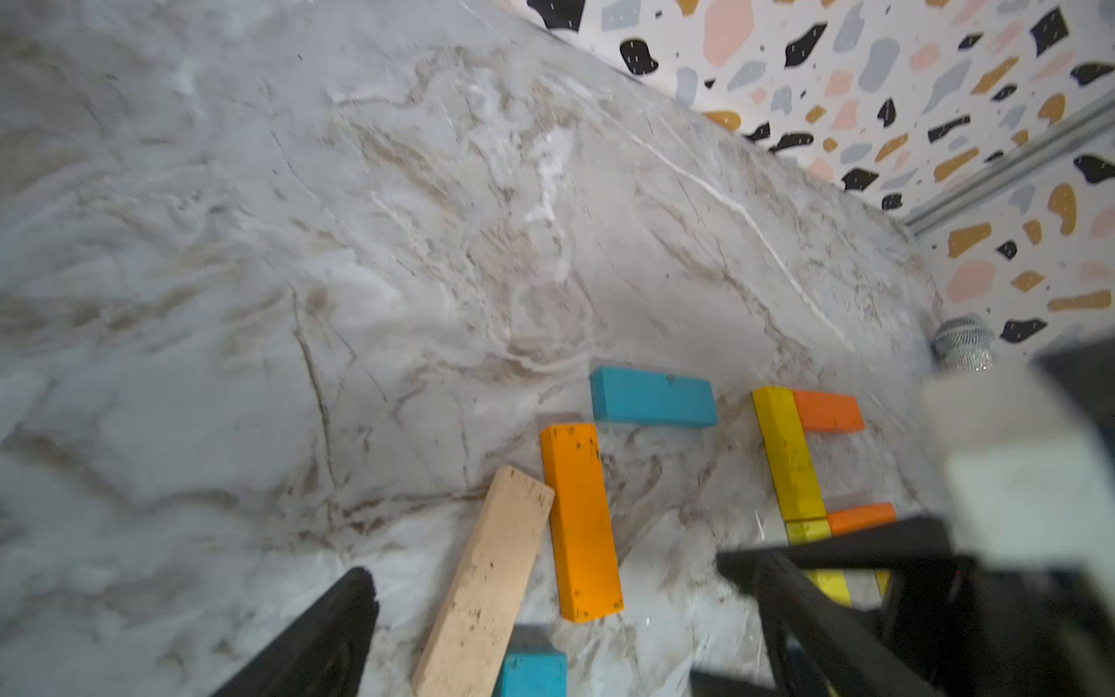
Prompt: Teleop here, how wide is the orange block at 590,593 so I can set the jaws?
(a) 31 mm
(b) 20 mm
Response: (a) 31 mm

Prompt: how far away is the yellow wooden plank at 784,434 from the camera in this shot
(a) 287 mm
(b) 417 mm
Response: (a) 287 mm

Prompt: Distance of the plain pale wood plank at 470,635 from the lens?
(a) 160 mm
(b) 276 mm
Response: (a) 160 mm

